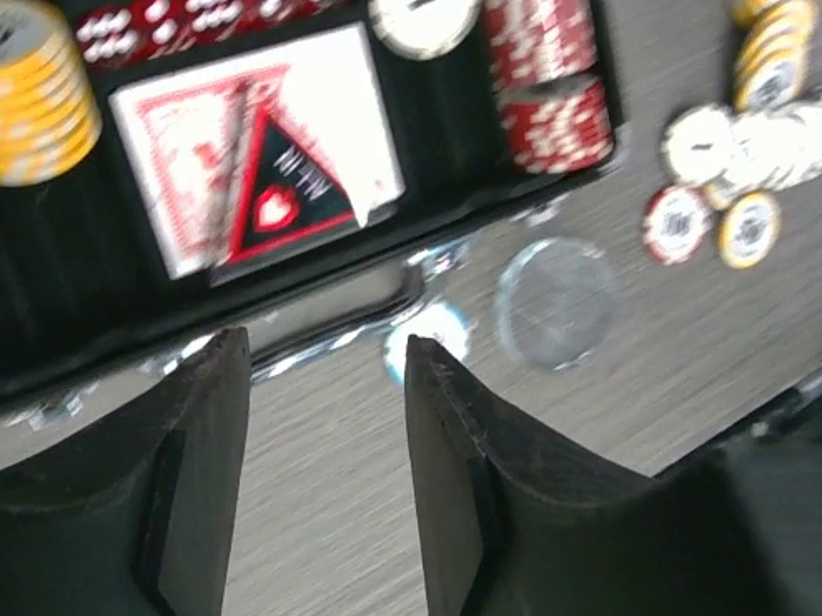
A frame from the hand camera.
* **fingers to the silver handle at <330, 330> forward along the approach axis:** 84mm
